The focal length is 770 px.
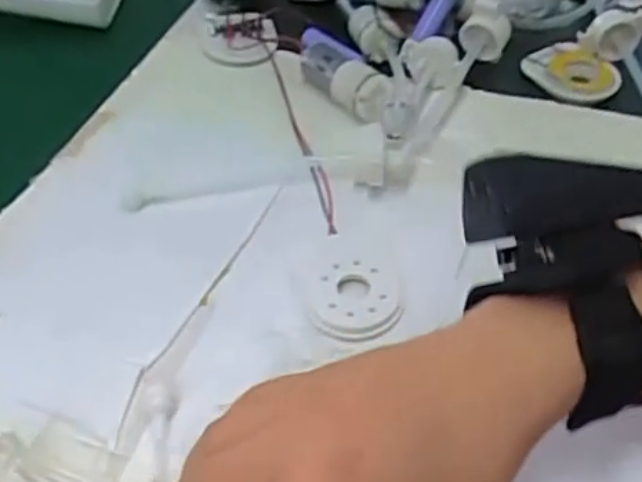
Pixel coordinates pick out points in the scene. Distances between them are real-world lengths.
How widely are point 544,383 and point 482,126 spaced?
23.7cm

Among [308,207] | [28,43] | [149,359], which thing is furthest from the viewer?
[28,43]

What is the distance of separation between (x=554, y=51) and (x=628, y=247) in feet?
0.900

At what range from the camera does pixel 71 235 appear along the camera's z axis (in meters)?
0.384

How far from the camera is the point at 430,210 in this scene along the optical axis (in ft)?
1.267

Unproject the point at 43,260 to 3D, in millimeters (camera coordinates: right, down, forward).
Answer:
(-132, 9, 373)

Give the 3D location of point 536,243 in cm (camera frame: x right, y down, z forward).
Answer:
(6.8, 0.1, 24.2)

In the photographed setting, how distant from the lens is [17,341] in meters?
0.346

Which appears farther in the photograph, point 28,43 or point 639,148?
point 28,43

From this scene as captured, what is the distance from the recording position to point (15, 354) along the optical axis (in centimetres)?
34.3

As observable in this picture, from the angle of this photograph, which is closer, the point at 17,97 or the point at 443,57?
the point at 443,57

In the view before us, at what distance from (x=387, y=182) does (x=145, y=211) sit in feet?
0.413

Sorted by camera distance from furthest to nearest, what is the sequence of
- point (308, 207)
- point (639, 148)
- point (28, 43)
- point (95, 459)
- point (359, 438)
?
point (28, 43)
point (639, 148)
point (308, 207)
point (95, 459)
point (359, 438)

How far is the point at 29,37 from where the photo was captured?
56.1 cm

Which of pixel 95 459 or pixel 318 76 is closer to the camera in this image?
pixel 95 459

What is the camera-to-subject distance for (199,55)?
1.600 ft

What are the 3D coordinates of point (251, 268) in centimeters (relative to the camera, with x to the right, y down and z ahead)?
(-3.3, 1.3, 37.3)

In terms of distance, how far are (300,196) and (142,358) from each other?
4.89 inches

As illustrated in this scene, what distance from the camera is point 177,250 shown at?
1.282ft

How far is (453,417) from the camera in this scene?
238mm

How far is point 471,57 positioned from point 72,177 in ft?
0.795

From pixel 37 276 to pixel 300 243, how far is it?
0.124 m

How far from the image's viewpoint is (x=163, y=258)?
1.265 ft
